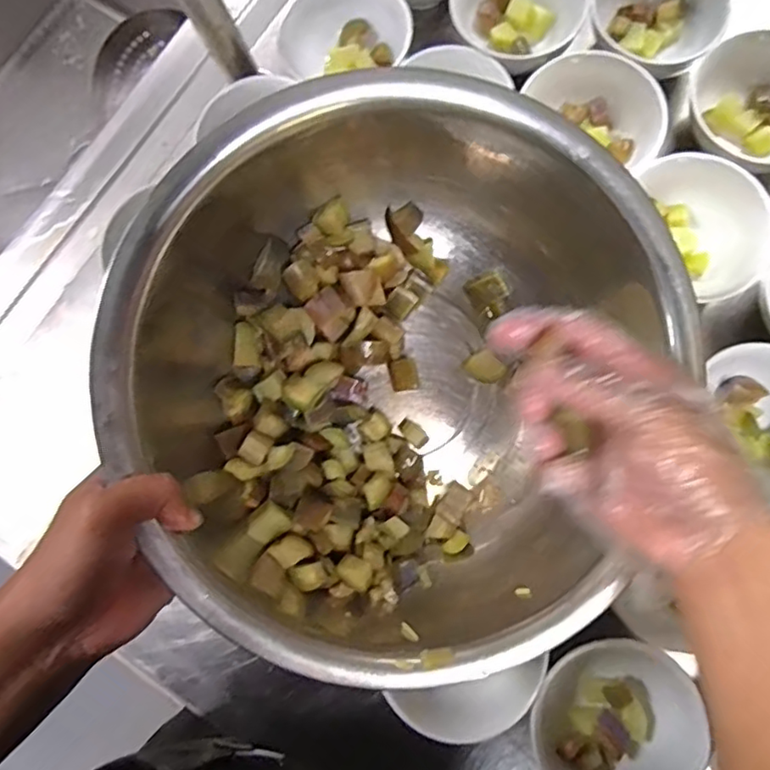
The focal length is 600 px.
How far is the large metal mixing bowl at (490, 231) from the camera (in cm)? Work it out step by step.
Opposite edges: (397, 68), (397, 687)
Actual size ≈ 41.0 cm
Apparent size = 687 − 68 = 619 px
Depth = focal length × actual size ÷ apparent size = 600 × 41.0 ÷ 619 = 39.7 cm
